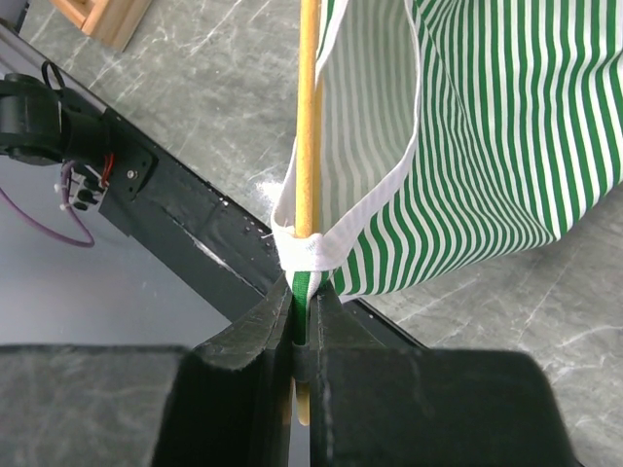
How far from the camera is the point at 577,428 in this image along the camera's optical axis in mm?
349

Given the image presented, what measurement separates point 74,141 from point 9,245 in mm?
272

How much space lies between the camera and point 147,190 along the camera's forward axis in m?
0.502

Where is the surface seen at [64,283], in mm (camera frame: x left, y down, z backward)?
(375, 77, -558)

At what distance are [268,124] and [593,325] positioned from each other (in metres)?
0.386

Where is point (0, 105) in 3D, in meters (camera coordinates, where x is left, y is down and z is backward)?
(0.325, -0.129, -0.385)

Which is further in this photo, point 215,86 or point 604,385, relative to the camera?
point 215,86

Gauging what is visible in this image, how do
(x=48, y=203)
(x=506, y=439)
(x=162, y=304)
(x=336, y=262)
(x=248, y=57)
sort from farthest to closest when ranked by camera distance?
(x=48, y=203) > (x=162, y=304) > (x=248, y=57) > (x=336, y=262) > (x=506, y=439)

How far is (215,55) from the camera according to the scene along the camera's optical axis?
46.5 cm

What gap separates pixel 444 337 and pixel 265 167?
27.0cm

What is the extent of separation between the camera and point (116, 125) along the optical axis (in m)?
0.511

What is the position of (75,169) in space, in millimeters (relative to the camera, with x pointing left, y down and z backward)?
(345, -88, -536)

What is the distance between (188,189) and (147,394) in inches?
18.86

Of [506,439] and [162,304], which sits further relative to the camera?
[162,304]

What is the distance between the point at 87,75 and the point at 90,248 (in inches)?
9.72

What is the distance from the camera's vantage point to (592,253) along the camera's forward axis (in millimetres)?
341

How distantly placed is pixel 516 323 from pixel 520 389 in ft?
1.251

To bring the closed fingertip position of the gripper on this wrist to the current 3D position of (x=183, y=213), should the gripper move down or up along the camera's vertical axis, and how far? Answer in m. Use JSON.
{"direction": "up", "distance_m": 0.042}

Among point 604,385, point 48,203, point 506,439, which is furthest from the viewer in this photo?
point 48,203

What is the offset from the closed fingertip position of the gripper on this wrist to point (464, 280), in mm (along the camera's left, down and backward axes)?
(-150, 30, -228)

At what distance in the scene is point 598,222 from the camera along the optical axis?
338 millimetres

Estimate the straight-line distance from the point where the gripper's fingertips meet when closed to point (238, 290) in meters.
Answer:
0.327

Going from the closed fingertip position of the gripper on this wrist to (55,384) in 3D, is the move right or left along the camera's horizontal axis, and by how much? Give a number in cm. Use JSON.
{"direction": "left", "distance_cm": 1.7}

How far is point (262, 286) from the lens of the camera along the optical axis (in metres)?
0.449

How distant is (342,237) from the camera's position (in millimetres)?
124

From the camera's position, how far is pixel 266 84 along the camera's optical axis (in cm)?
44.4
